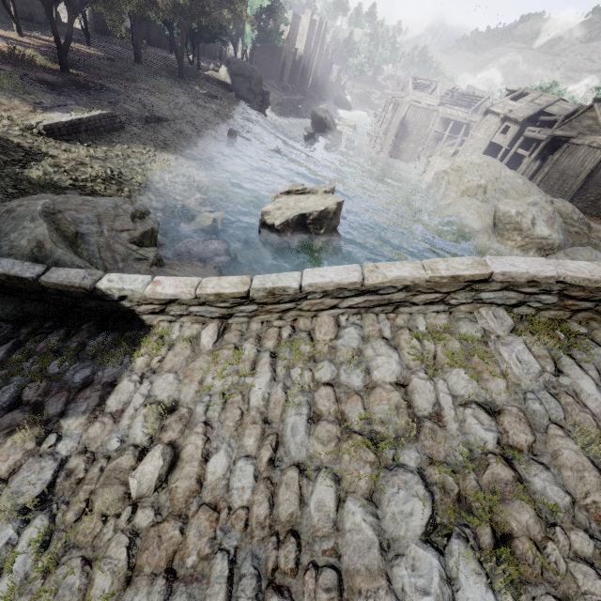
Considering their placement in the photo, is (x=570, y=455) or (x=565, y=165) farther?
(x=565, y=165)

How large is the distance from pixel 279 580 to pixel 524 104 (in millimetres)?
50271

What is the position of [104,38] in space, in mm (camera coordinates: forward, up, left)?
(32094, 27932, 20911)

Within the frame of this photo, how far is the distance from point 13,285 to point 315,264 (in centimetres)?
902

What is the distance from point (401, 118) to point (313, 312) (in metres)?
58.7

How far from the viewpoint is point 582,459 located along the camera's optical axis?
246 centimetres

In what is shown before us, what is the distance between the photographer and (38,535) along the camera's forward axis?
2469mm

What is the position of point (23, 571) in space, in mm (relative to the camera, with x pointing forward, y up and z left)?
(2318, -2090, 2134)

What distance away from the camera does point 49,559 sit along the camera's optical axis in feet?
7.69

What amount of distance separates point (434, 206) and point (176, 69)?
27.5 meters

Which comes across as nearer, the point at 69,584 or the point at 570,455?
the point at 69,584

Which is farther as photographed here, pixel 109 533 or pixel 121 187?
pixel 121 187

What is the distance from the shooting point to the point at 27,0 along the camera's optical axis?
2686cm

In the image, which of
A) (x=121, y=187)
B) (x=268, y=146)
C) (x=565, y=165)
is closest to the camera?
(x=121, y=187)

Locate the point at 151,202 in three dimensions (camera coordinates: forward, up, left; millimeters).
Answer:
(10109, 3301, 5007)

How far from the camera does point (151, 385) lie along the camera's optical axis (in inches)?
141

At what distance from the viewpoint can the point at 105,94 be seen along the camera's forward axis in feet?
49.6

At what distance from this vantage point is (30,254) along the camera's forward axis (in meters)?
4.57

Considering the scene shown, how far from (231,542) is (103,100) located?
18.8 m

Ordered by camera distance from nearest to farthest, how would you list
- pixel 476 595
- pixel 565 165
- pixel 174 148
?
pixel 476 595 < pixel 174 148 < pixel 565 165

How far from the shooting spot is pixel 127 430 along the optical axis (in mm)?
3166

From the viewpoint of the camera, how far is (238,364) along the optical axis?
12.2 feet

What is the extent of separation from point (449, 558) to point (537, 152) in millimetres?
38614
